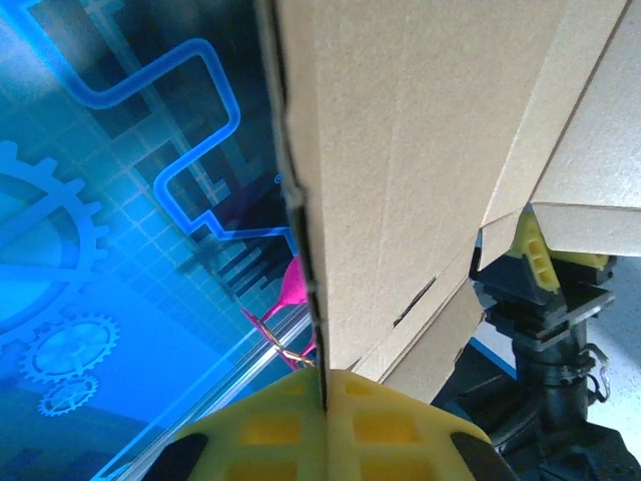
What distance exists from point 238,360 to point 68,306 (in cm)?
46.3

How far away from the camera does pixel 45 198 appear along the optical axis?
1.345 feet

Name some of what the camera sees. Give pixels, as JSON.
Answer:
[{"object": "box panel", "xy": [400, 149]}]

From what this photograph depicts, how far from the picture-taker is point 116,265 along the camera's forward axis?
1.711ft

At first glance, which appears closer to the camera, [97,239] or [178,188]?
[97,239]

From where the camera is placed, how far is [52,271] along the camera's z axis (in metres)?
0.463

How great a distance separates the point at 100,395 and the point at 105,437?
0.441ft

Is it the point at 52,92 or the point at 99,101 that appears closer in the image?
the point at 52,92

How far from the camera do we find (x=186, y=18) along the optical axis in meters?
0.403

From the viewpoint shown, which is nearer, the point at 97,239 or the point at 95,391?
the point at 97,239

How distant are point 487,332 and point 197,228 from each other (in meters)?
0.560

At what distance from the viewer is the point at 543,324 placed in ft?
0.965

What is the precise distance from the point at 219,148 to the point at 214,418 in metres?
0.501

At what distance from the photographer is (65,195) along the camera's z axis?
1.386 ft

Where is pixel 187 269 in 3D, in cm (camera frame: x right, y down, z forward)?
(-21.3, 3.9, 62.1)

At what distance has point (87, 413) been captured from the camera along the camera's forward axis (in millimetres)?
649

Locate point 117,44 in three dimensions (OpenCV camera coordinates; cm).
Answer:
(-19.7, -19.2, 37.3)

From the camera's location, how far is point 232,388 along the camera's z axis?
88.1cm
